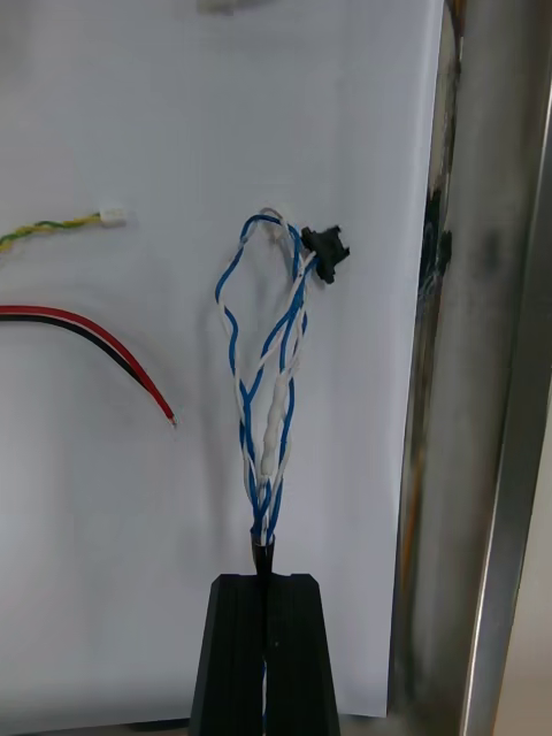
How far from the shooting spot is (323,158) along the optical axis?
4.55 inches

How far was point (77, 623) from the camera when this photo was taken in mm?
143

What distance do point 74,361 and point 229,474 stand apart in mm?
55

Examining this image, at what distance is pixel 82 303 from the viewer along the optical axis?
0.389ft

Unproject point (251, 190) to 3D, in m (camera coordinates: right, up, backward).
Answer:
(-0.004, 0.045, -0.116)

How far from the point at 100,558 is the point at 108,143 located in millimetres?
117

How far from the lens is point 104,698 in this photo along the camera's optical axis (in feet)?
0.497

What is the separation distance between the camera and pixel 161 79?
10.7 centimetres

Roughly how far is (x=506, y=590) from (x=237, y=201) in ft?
0.412

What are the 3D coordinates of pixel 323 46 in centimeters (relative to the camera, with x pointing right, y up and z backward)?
(1.4, 7.8, -10.9)

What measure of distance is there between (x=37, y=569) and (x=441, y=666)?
129 millimetres

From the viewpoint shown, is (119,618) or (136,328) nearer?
(136,328)

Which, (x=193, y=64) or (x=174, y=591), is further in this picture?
(x=174, y=591)

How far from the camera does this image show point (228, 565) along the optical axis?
144 millimetres

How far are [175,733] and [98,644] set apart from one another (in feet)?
0.142

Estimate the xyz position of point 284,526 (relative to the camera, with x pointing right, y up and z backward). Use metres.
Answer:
(0.006, -0.050, -0.142)

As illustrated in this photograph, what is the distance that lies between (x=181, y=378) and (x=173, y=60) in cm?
7.9

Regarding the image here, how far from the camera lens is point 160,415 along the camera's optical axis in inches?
5.07

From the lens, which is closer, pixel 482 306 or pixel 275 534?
pixel 482 306

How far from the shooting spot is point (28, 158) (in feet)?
0.356

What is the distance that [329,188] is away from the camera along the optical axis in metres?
0.118
